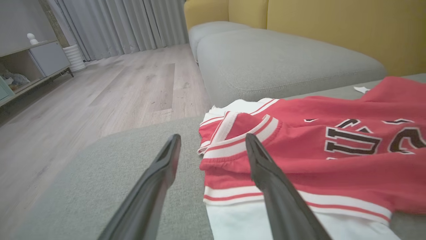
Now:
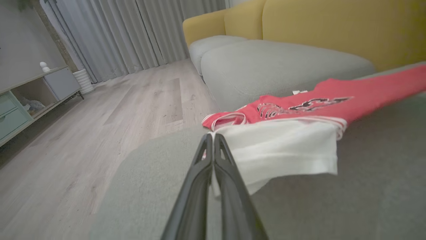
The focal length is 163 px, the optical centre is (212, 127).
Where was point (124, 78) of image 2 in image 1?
[119, 58]
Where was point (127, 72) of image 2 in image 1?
[122, 52]
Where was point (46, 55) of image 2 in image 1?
[35, 27]
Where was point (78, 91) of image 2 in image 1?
[68, 68]
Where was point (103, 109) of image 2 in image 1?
[90, 89]
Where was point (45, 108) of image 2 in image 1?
[29, 84]
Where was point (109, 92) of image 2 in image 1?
[100, 72]
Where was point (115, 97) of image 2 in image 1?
[105, 78]
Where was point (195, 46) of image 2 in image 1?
[194, 31]
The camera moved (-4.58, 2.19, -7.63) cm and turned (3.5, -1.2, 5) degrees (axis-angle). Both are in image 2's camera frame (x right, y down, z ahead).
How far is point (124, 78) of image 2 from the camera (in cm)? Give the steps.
In image 1: (119, 58)
Lens distortion: small
Without the rotation = (119, 58) rotated by (-3.5, 1.2, -5) degrees = (120, 78)
Disparity in x = 120 - 124 = -4 px, too small to triangulate
Depth ≈ 299.7 cm
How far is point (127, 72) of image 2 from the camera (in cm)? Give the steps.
In image 1: (122, 52)
Lens distortion: small
Without the rotation = (122, 52) rotated by (-3.5, 1.2, -5) degrees = (123, 72)
Disparity in x = 123 - 127 = -4 px, too small to triangulate
Depth ≈ 326.7 cm
